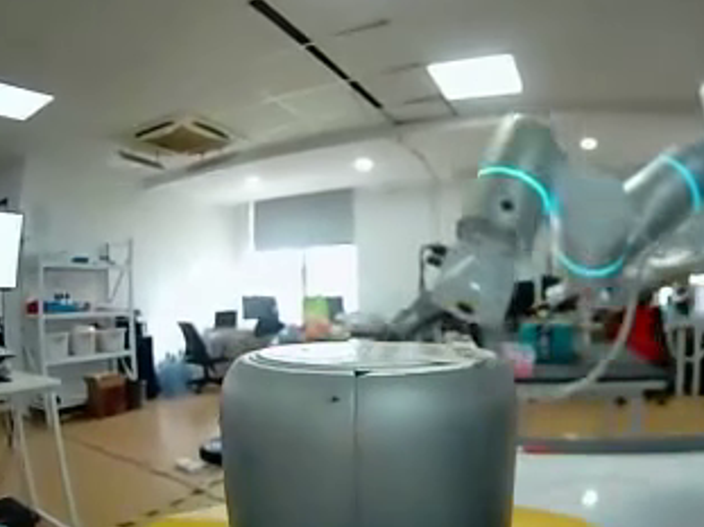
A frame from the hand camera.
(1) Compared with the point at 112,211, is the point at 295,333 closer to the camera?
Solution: yes
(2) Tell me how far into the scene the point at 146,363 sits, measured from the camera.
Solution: around 15.6 ft
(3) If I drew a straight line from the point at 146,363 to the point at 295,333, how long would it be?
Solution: around 10.1 ft
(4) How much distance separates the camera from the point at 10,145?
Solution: around 12.0 ft
